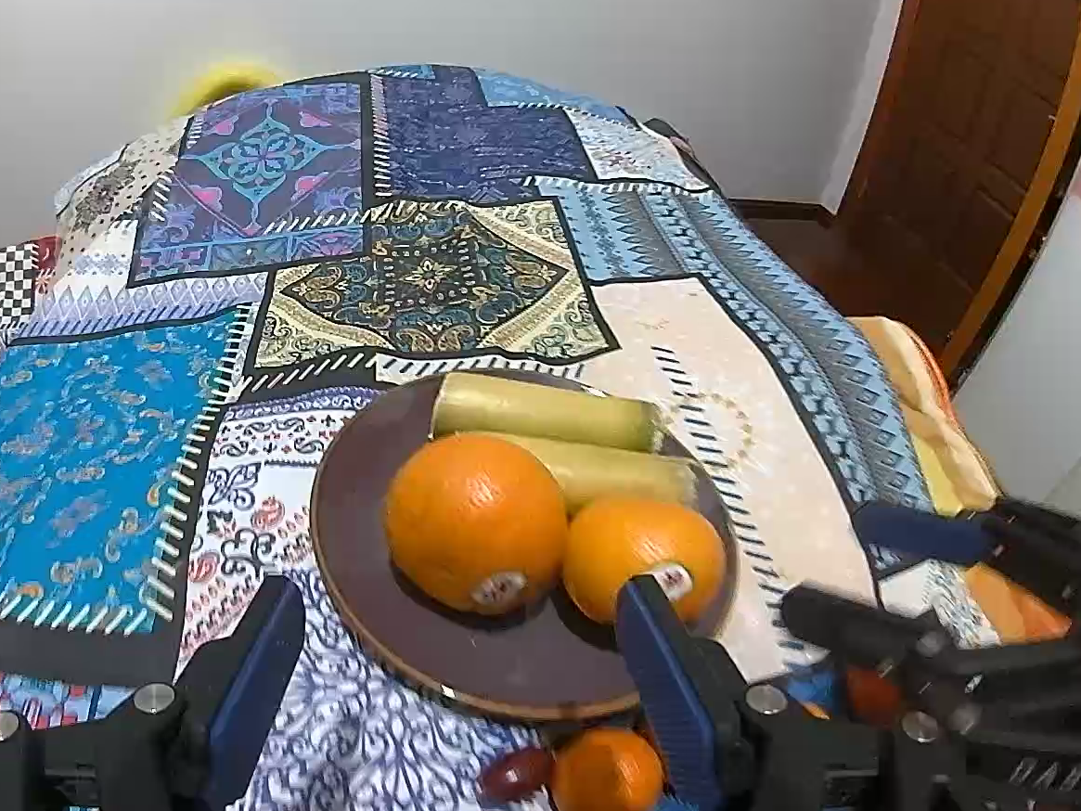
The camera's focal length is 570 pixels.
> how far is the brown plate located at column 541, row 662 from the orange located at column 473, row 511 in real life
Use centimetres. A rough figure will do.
Approximately 7 centimetres.
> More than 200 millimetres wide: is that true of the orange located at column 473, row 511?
Nope.
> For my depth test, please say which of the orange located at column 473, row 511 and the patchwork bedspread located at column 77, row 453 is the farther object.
The patchwork bedspread.
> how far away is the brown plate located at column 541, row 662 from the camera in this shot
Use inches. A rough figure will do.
Approximately 8 inches.
